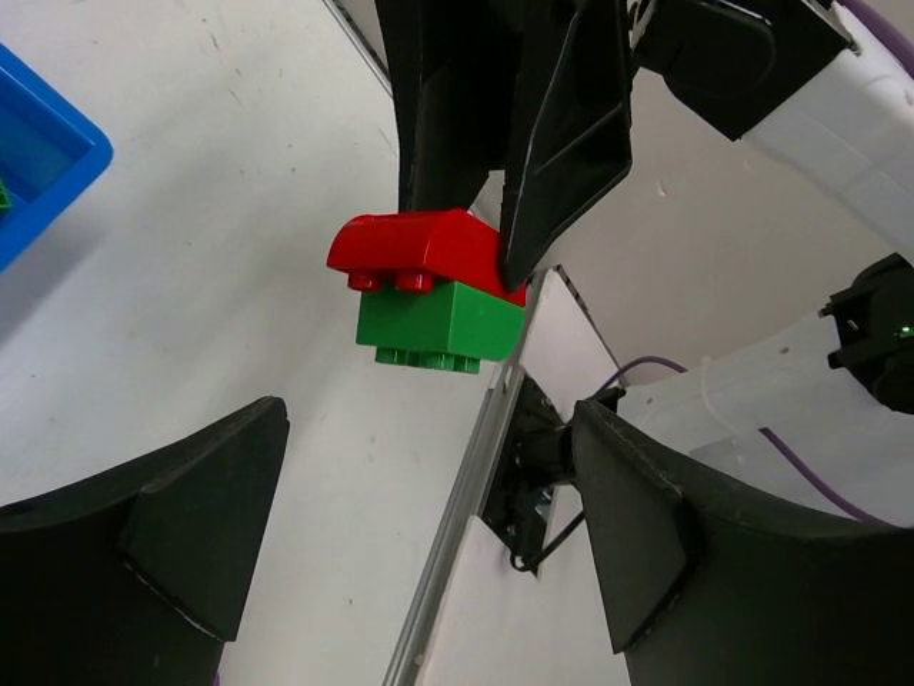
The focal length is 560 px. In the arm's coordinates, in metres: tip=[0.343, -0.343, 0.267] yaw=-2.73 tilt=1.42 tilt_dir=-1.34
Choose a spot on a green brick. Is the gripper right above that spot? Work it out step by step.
Green brick: pixel (459, 322)
Spot straight below the gripper: (77, 510)
Offset right in the image ≈ -0.006 m, after correcting for the viewing angle (in raw pixels, the point is right of the landing spot)
Offset up in the image ≈ 0.019 m
Image right, in the arm's axes = (cos(yaw), sin(yaw)) = (cos(-2.73), sin(-2.73)) = (-0.916, -0.400)
Image up, in the arm's axes = (-sin(yaw), cos(yaw)) = (0.400, -0.916)
Move = offset right · image right + offset up · image up = -0.006 · (-0.916, -0.400) + 0.019 · (0.400, -0.916) = (0.013, -0.015) m
Target = tip + move = (0.343, -0.343) + (0.013, -0.015) = (0.356, -0.358) m
Distance to move = √(0.013² + (-0.015)²) = 0.01985 m
Lined up (within 0.02 m)? 0.01985 < 0.02, so yes
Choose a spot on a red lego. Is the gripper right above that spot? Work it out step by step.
Red lego: pixel (414, 249)
Spot straight below the gripper: (77, 510)
Offset right in the image ≈ -0.025 m, after correcting for the viewing angle (in raw pixels, the point is right of the landing spot)
Offset up in the image ≈ 0.030 m
Image right, in the arm's axes = (cos(yaw), sin(yaw)) = (cos(-2.73), sin(-2.73)) = (-0.916, -0.400)
Image up, in the arm's axes = (-sin(yaw), cos(yaw)) = (0.400, -0.916)
Move = offset right · image right + offset up · image up = -0.025 · (-0.916, -0.400) + 0.030 · (0.400, -0.916) = (0.035, -0.017) m
Target = tip + move = (0.343, -0.343) + (0.035, -0.017) = (0.378, -0.360) m
Distance to move = √(0.035² + (-0.017)²) = 0.039 m
Lined up (within 0.02 m)? 0.039 ≥ 0.02, so no
